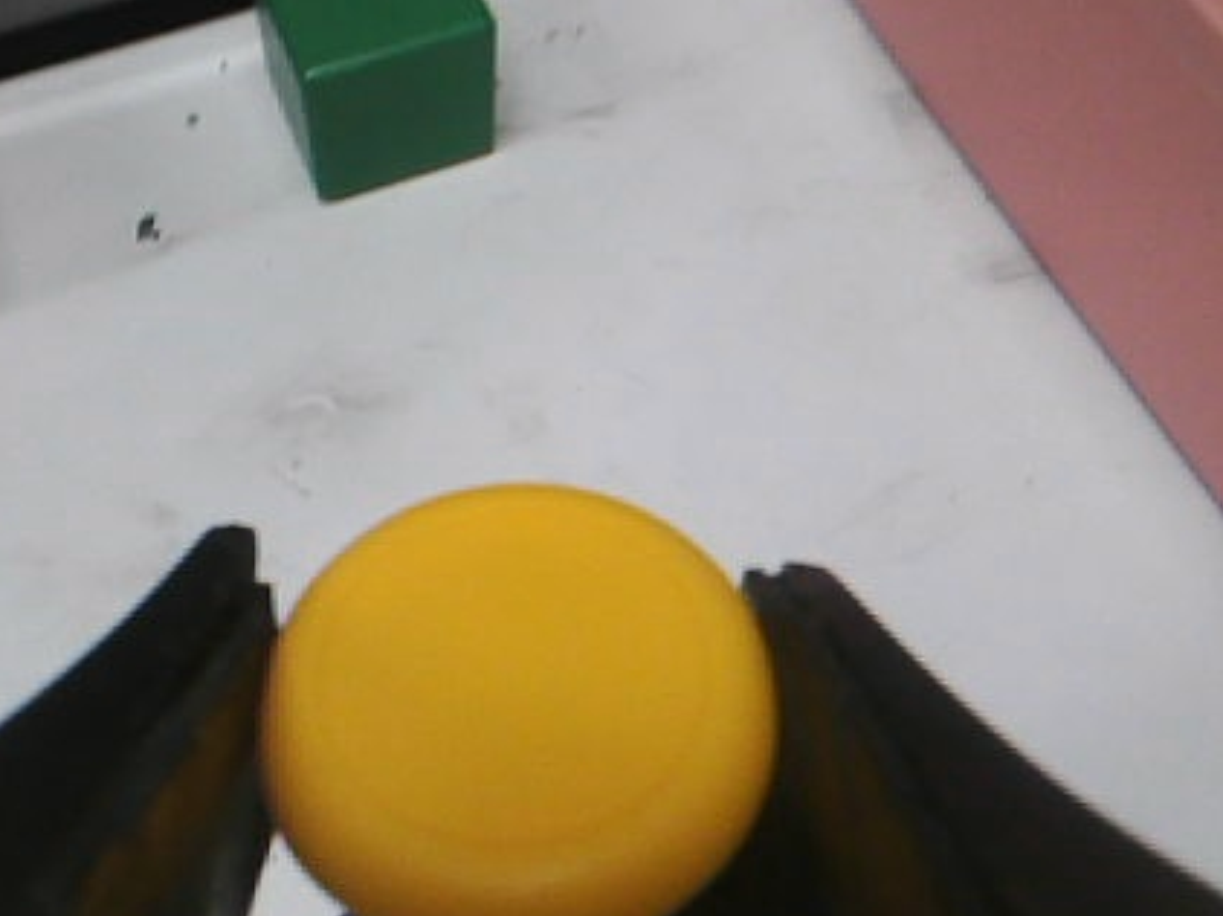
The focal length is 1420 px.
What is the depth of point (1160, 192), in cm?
30.3
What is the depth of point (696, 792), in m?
0.098
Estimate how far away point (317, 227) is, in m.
0.366
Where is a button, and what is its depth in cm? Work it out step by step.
Position in the image: (523, 717)
Edge pixels: (344, 906), (694, 543)
Size in pixels = √((694 - 344)² + (906 - 543)²) = 504 px
Physical size ≈ 3.7 cm
Distance = focal length × physical size / size in pixels = 1420 × 3.7 / 504 = 10.4 cm
